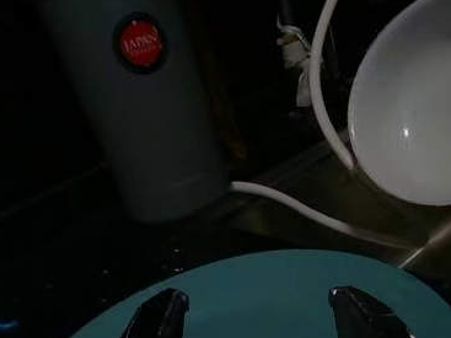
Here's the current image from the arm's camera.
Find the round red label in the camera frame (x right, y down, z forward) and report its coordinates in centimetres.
[-7.2, -15.9, 41.1]

